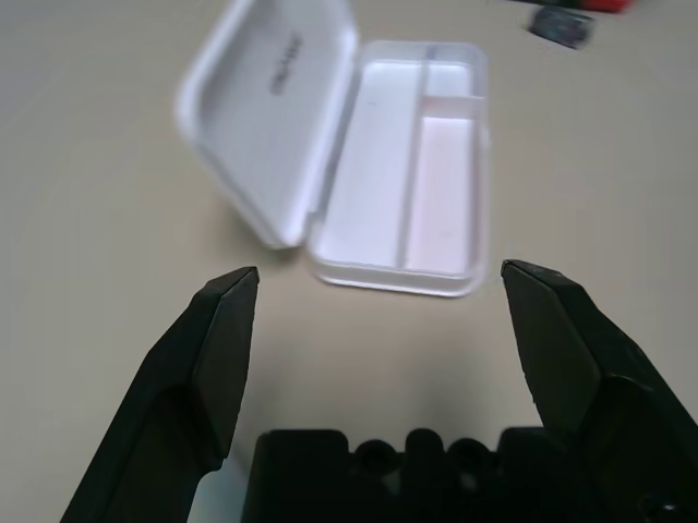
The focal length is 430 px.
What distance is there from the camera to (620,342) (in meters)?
0.081

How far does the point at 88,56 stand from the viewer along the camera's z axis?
315mm

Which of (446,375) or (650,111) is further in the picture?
(650,111)

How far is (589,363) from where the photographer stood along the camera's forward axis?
7.9 centimetres

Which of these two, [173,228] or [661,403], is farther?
[173,228]

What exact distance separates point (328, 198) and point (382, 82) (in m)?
0.106

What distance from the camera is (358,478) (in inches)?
2.42

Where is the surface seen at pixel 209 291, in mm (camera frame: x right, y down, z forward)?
(-32, 7, 101)

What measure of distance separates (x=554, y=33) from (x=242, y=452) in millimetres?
343

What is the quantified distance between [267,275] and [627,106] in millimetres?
247

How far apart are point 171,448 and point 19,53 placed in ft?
1.222

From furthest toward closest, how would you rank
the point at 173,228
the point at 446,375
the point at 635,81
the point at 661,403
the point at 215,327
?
the point at 635,81 → the point at 173,228 → the point at 446,375 → the point at 215,327 → the point at 661,403

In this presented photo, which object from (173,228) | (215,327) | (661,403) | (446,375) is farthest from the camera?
(173,228)

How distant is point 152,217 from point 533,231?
7.83 inches

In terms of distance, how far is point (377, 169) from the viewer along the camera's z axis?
0.236 metres

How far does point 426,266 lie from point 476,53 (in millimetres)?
157

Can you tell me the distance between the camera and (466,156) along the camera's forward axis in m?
0.244

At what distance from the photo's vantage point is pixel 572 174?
23.7 centimetres

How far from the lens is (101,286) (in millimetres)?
208

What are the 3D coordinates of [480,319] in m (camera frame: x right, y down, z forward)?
(0.059, 0.026, 0.191)

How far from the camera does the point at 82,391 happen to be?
180 mm

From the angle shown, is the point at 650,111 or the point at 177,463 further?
the point at 650,111

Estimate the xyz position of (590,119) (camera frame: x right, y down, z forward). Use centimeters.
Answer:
(14.9, -8.7, 26.3)
